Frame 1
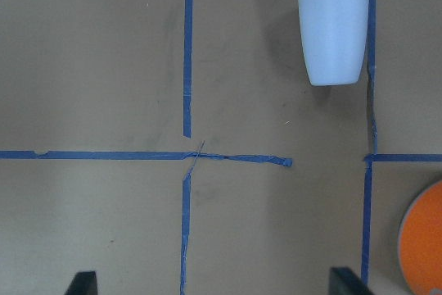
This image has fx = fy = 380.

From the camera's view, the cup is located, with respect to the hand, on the right.
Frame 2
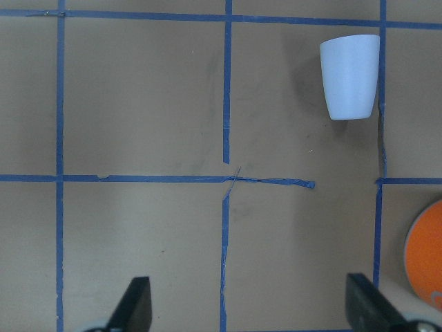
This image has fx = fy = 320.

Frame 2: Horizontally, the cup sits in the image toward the right.
